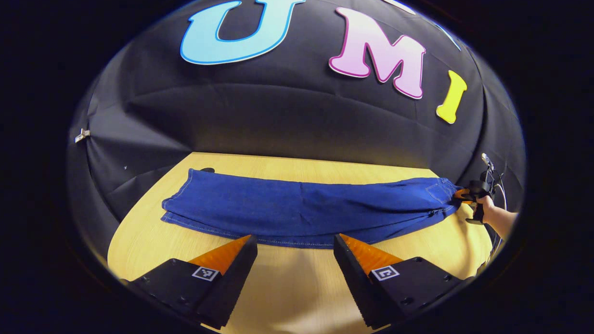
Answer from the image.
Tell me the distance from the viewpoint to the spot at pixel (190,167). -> 43.7 cm
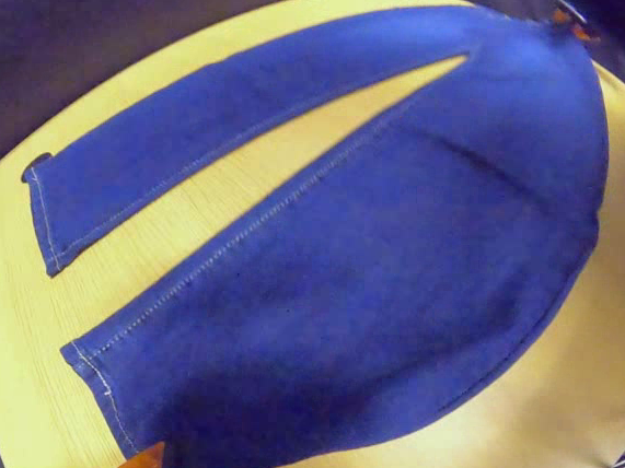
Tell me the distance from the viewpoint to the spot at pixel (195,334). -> 18.0 cm
